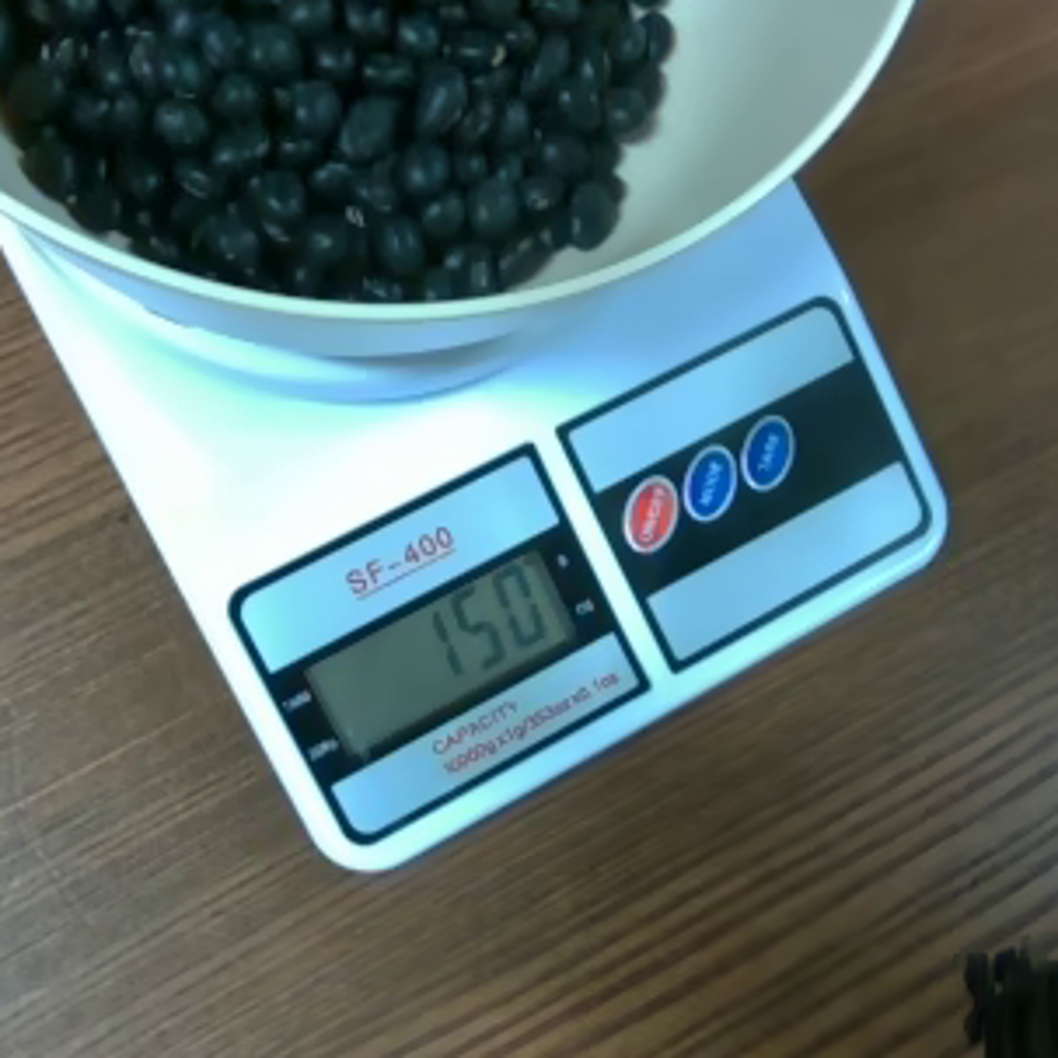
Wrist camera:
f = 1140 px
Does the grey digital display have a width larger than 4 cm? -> no
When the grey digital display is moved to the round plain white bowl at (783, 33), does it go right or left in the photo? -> right
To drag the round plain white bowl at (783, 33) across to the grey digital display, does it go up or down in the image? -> down
